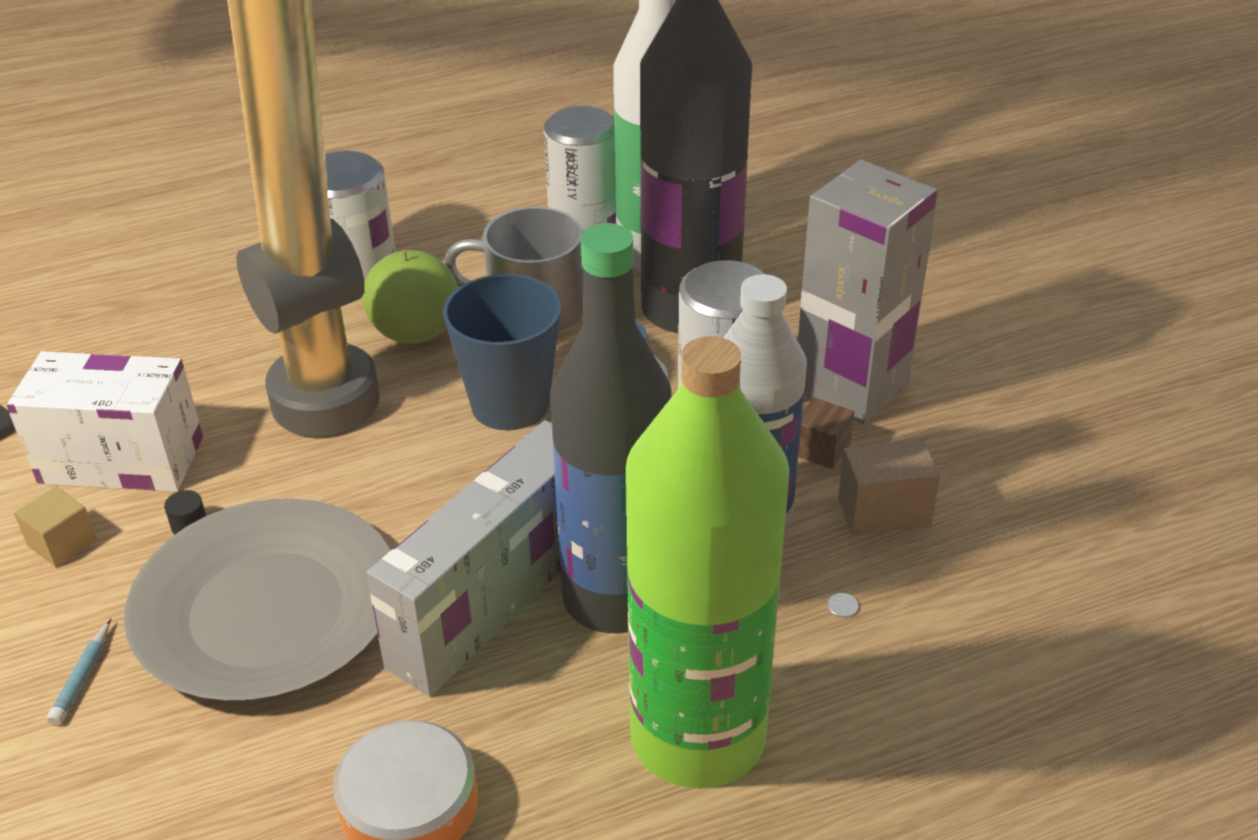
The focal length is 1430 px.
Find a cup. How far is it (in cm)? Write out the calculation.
Position in the image: (509, 367)
Opposite edges: (458, 366), (557, 336)
Apparent size = √((557 − 458)² + (366 − 336)²) = 103 px
Actual size ≈ 8.0 cm
Depth = focal length × actual size ÷ apparent size = 1430 × 8.0 ÷ 103 = 111.1 cm
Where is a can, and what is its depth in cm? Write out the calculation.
Position in the image: (406, 784)
Opposite edges: (333, 780), (475, 780)
Apparent size = 475 − 333 = 142 px
Actual size ≈ 8.5 cm
Depth = focal length × actual size ÷ apparent size = 1430 × 8.5 ÷ 142 = 85.6 cm
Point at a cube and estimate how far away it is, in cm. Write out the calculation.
Position in the image: (55, 526)
Opposite edges: (26, 545), (85, 508)
Apparent size = √((85 − 26)² + (545 − 508)²) = 70 px
Actual size ≈ 5.2 cm
Depth = focal length × actual size ÷ apparent size = 1430 × 5.2 ÷ 70 = 106.2 cm
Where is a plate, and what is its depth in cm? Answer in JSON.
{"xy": [256, 599], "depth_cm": 101.1}
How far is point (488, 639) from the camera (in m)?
0.984
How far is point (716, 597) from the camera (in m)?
0.777
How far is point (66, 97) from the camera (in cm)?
156.9
